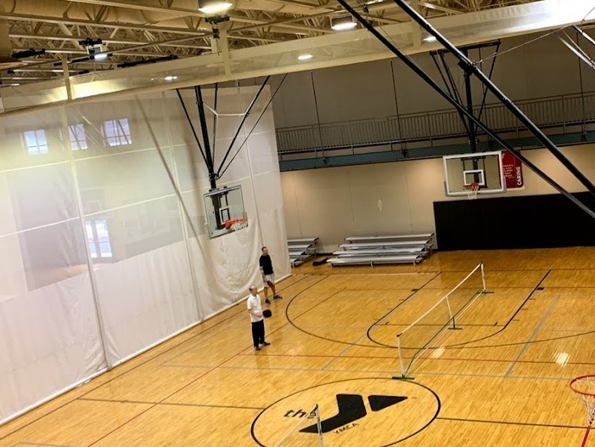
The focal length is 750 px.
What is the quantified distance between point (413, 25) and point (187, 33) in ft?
26.9

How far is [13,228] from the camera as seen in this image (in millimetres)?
16554

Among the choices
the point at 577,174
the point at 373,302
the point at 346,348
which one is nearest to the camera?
the point at 577,174

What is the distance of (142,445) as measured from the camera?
44.2 feet

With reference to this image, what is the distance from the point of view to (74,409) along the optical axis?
16186 mm

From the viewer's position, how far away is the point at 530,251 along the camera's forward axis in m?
25.4

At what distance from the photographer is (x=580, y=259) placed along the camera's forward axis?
23197 mm

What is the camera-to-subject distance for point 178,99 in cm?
2149

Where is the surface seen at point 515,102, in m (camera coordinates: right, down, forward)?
(7.60, -4.23, 25.76)

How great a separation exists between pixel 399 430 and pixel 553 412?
8.37ft

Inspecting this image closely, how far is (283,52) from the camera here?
558 inches

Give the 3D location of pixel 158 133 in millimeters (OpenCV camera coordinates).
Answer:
(-3688, -2393, 20777)

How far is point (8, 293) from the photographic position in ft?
53.6

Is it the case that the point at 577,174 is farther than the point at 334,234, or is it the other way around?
the point at 334,234

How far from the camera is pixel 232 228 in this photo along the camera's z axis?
22.6 meters

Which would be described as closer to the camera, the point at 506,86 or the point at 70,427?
the point at 70,427

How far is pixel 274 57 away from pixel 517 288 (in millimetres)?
10088

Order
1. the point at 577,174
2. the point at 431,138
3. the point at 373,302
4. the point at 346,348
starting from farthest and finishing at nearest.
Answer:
the point at 431,138, the point at 373,302, the point at 346,348, the point at 577,174

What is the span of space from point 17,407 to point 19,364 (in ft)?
2.86

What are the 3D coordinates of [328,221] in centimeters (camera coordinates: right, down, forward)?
(127, -8, 3014)

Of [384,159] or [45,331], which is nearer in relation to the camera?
[45,331]

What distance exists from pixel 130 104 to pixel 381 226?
12146 millimetres

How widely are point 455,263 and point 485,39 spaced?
14015 mm
